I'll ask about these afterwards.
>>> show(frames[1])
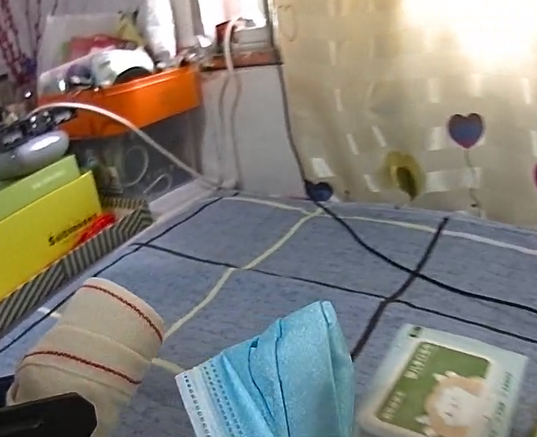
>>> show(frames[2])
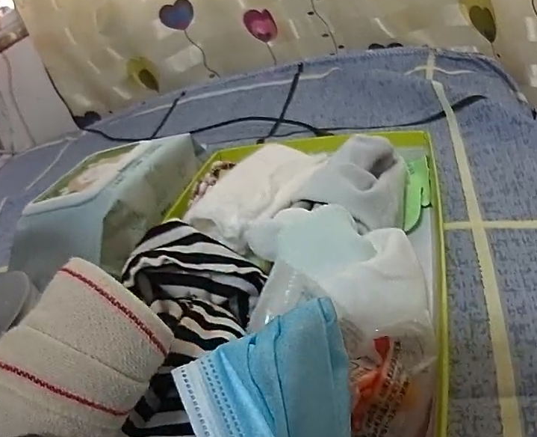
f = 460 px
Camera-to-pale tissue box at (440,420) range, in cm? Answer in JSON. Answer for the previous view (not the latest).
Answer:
{"answer_cm": 20.3}
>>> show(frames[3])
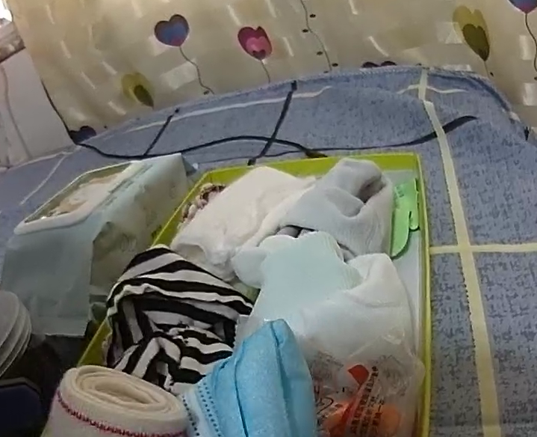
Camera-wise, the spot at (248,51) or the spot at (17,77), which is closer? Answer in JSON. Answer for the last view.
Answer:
{"answer": "spot at (248,51)"}
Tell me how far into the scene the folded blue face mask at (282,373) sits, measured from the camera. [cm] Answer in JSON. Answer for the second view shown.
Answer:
{"answer_cm": 10.9}
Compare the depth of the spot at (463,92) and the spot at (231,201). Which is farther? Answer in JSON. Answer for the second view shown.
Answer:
{"answer": "spot at (463,92)"}
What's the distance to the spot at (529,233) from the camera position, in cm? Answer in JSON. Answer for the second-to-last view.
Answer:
{"answer_cm": 22.8}
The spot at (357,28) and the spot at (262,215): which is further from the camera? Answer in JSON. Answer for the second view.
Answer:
{"answer": "spot at (357,28)"}
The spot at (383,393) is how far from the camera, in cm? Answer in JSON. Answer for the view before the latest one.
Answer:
{"answer_cm": 13.4}
